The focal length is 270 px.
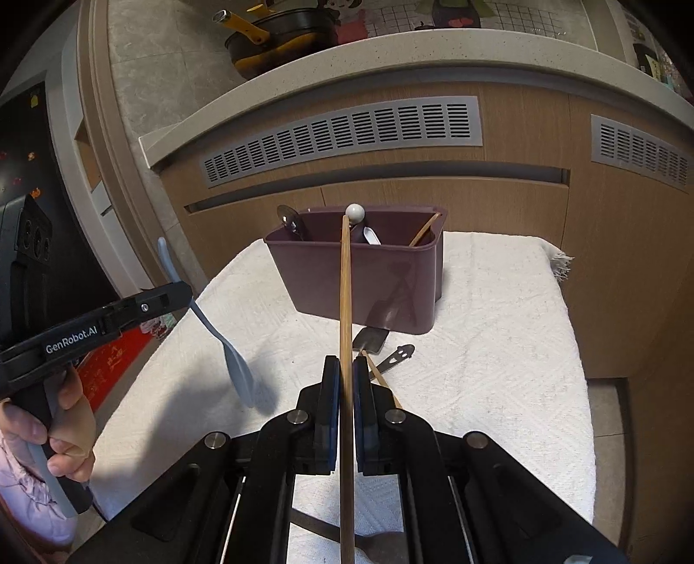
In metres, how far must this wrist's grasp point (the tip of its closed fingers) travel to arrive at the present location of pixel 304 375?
0.145

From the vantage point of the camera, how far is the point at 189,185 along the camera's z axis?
0.567 meters

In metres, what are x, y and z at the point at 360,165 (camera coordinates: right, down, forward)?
(0.025, -0.216, 0.409)

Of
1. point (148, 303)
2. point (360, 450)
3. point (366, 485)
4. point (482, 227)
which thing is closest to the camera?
point (360, 450)

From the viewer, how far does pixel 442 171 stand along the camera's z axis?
0.375 metres

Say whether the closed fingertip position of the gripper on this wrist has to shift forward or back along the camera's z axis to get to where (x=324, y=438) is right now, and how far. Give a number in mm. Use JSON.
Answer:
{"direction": "back", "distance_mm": 56}

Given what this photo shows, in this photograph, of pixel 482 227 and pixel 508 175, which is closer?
pixel 508 175

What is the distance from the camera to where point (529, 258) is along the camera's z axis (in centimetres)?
31.7

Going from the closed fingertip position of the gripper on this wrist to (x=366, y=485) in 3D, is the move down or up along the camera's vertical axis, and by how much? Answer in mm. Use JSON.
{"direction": "down", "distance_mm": 106}

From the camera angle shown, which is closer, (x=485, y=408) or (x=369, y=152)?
(x=485, y=408)

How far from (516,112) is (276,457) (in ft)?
1.473

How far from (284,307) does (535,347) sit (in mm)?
309

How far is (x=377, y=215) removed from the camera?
28.4 cm

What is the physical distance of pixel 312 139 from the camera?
0.404 m

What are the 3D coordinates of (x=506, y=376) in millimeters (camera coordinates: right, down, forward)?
(145, 74, 202)

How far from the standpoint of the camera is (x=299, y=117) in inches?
15.07

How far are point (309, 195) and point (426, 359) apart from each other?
37.7cm

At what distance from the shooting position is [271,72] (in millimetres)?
314

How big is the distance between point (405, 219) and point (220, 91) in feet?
3.096

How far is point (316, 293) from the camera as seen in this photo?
29.7 centimetres

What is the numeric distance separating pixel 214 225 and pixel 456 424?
0.685 m

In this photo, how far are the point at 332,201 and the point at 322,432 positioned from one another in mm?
455

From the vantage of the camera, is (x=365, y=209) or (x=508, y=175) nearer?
(x=365, y=209)

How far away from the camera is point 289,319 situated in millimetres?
331

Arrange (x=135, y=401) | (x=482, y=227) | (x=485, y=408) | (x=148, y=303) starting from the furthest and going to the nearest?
(x=482, y=227)
(x=135, y=401)
(x=485, y=408)
(x=148, y=303)

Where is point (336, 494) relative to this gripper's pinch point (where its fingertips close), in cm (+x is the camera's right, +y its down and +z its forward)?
(-0.8, 11.4, 3.1)

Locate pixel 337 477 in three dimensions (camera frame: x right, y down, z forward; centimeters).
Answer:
(-0.6, 14.1, 17.1)
